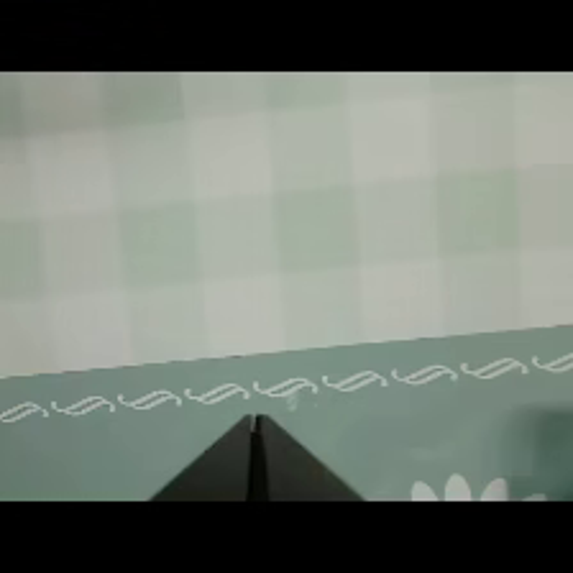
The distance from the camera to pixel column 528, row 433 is 31 cm.
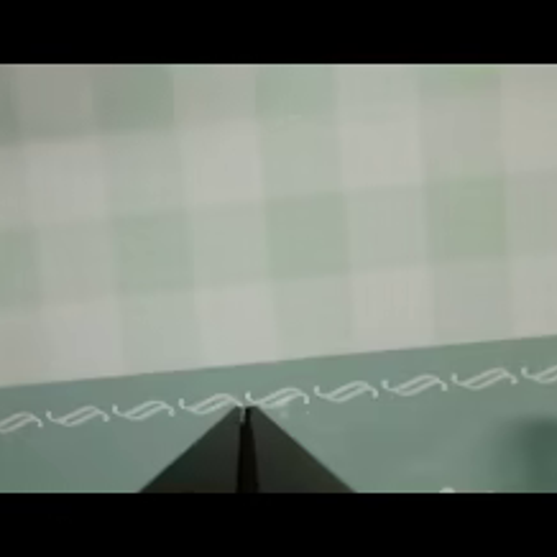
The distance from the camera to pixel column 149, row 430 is 31 cm.
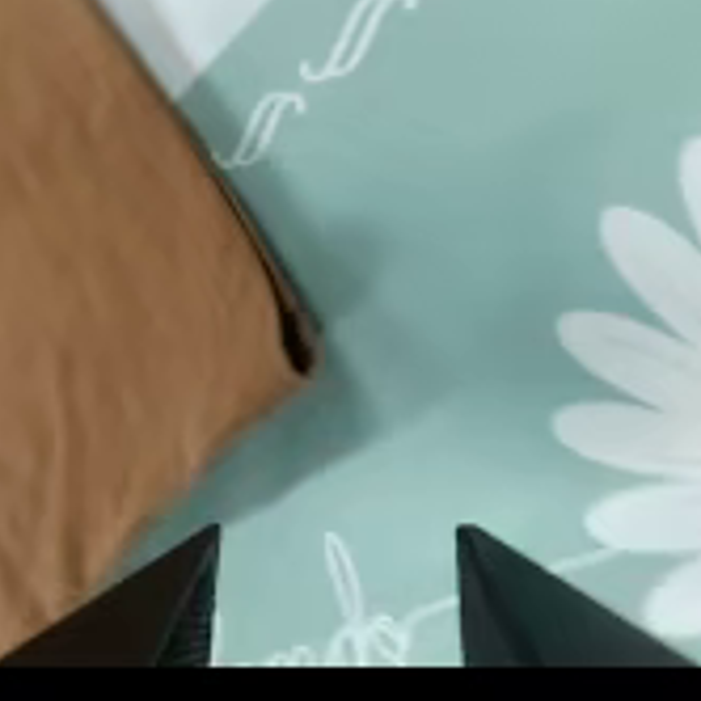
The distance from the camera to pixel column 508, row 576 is 17 cm.
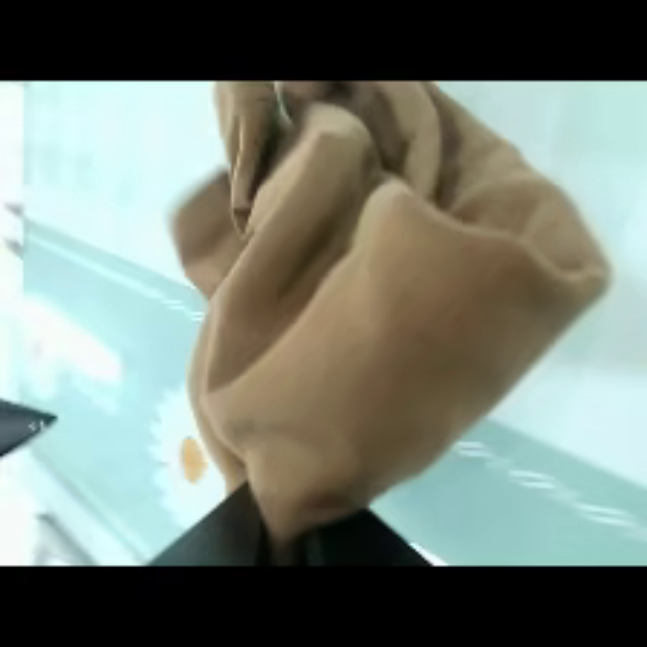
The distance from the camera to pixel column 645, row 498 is 28 cm.
